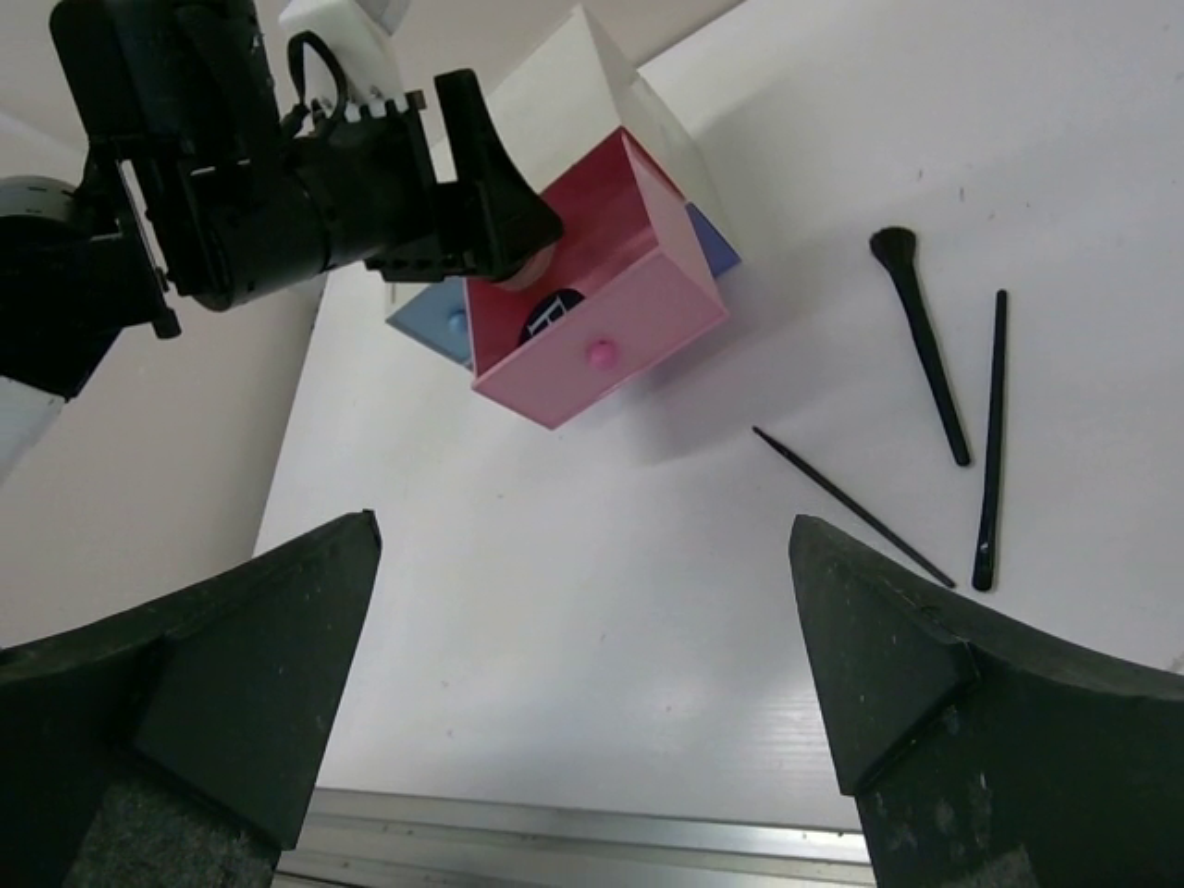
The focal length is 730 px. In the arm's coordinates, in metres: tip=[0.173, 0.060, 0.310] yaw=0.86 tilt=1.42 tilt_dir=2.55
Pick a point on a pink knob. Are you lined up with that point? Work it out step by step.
Pink knob: pixel (602, 356)
Going straight down, the gripper lands at: (981, 711)
Offset right in the image ≈ -0.136 m
Offset up in the image ≈ 0.198 m
Image right, in the arm's axes = (cos(yaw), sin(yaw)) = (cos(0.86), sin(0.86)) = (0.652, 0.758)
Image up, in the arm's axes = (-sin(yaw), cos(yaw)) = (-0.758, 0.652)
Move = offset right * image right + offset up * image up = -0.136 * (0.652, 0.758) + 0.198 * (-0.758, 0.652) = (-0.239, 0.026) m
New position = tip + move = (0.173, 0.060) + (-0.239, 0.026) = (-0.066, 0.086) m
Distance to move = sqrt((-0.239)^2 + 0.026^2) = 0.240 m
Lined up (within 0.02 m)? 0.240 >= 0.02, so no
